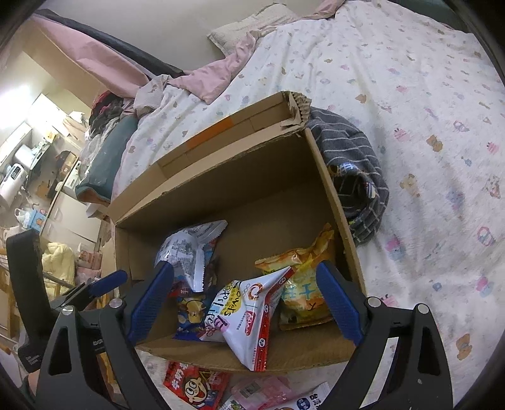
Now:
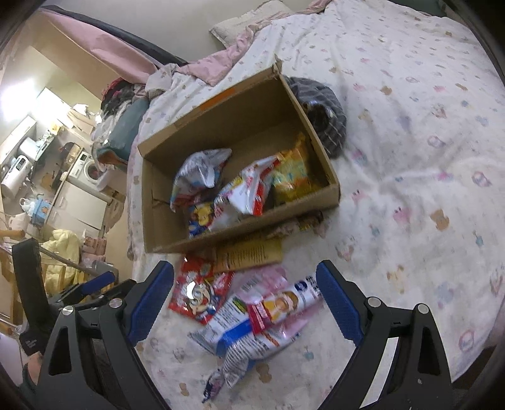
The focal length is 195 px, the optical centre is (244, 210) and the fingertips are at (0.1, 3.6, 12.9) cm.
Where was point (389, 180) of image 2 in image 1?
[425, 284]
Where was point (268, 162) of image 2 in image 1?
[277, 278]
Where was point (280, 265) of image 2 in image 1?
[283, 375]
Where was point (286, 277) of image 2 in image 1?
[289, 386]
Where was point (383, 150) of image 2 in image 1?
[427, 242]
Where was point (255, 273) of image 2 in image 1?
[255, 379]
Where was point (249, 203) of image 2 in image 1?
[249, 354]
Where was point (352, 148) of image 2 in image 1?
[387, 231]
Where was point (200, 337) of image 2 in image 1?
out of view
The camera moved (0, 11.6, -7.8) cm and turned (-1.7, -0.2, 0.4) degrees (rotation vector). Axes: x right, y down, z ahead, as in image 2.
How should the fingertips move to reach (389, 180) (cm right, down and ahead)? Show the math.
Match in image 1: (425, 284)
Lens distortion: too large to triangulate
Depth ≈ 20.6 cm
Right of the camera ≈ 19.5 cm
Down from the camera ≈ -4.0 cm
From the fingertips = (right, down, depth) - fingertips = (19.5, -4.0, 20.6) - (0.1, 3.6, 12.9) = (19.4, -7.6, 7.7) cm
Between the fingers? no
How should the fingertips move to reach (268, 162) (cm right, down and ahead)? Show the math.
Match in image 1: (277, 278)
Lens distortion: small
Without the rotation = (277, 278) rotated by (1.7, 0.2, -0.4) degrees = (278, 271)
Disparity in y = 271 - 162 = 109 px
Pixels from centre = 271 - 210 = 61 px
Depth = (focal length × move down - pixels from centre × move ahead) / disparity = (195 × 11.6 - 61 × (-7.8)) / 109 = (2262 - (-475.8)) / 109 = 2737.8 / 109 = 25.1 cm
Right of the camera = (x - centre x) × depth / focal length = (268 - 244) × 25.1 / 195 = 3.1 cm
Down from the camera = (y - centre y) × depth / focal length = (162 - 210) × 25.1 / 195 = -6.2 cm
From the fingertips = (right, down, depth) - fingertips = (3.1, -6.2, 25.1) - (0.1, 3.6, 12.9) = (3.0, -9.8, 12.2) cm
Between the fingers? no
